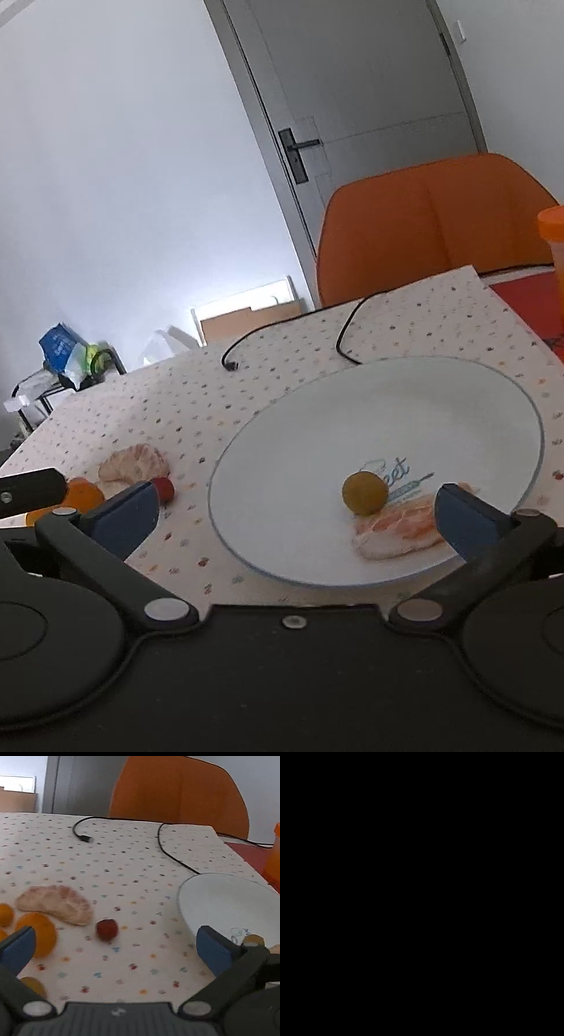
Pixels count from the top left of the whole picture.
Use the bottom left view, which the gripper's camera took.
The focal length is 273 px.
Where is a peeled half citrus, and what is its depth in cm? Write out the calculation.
Pixel: (56, 904)
Edge pixels: (22, 893), (93, 912)
Span in the image = √((93 - 22)² + (912 - 893)²) = 73 px
True span ≈ 8.5 cm
Depth = focal length · true span / span in the image = 273 · 8.5 / 73 = 31.8 cm
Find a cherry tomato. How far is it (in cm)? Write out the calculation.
Pixel: (107, 929)
Edge pixels: (95, 931), (118, 931)
Span in the image = 118 - 95 = 23 px
True span ≈ 2.4 cm
Depth = focal length · true span / span in the image = 273 · 2.4 / 23 = 28.5 cm
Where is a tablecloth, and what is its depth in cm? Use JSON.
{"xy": [11, 858], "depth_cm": 38.4}
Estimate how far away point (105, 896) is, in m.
0.352
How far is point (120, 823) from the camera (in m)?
0.587
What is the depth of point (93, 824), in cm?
55.1
